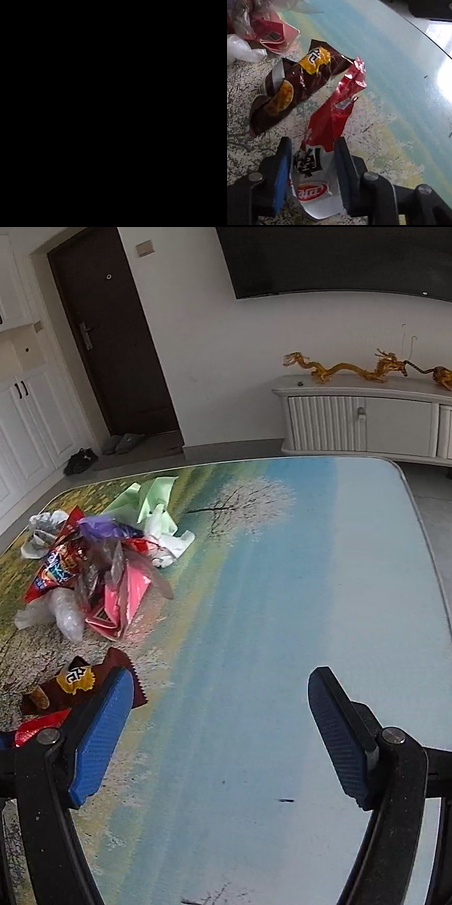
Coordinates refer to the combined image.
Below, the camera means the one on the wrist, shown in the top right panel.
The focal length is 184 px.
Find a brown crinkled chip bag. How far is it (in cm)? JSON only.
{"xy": [292, 84], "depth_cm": 13.2}
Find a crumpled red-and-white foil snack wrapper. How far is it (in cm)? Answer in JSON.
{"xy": [331, 132], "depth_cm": 11.0}
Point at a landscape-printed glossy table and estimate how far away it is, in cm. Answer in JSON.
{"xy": [390, 60], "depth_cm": 20.7}
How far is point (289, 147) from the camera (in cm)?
10.5
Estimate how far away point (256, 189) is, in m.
0.070
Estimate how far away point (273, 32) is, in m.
0.182
